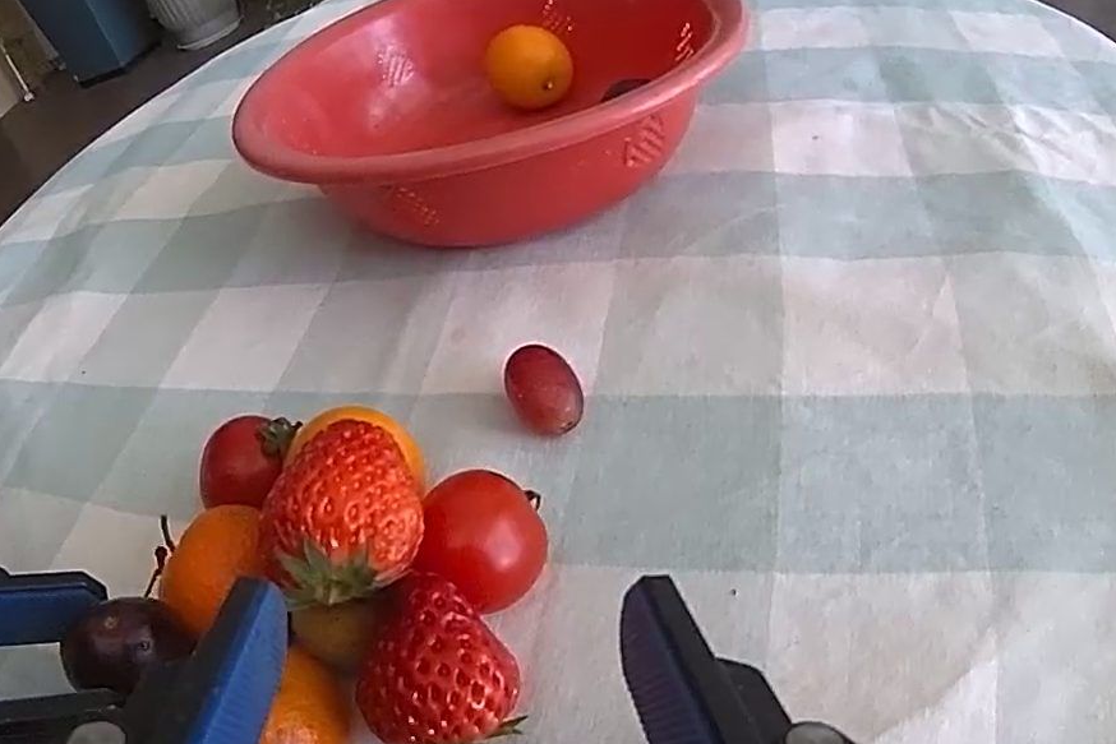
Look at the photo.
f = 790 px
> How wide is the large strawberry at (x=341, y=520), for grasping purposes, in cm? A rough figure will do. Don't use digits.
Four centimetres
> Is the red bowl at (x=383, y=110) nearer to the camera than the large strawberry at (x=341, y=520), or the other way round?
The large strawberry
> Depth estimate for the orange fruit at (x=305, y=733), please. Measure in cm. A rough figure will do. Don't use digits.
Fifteen centimetres
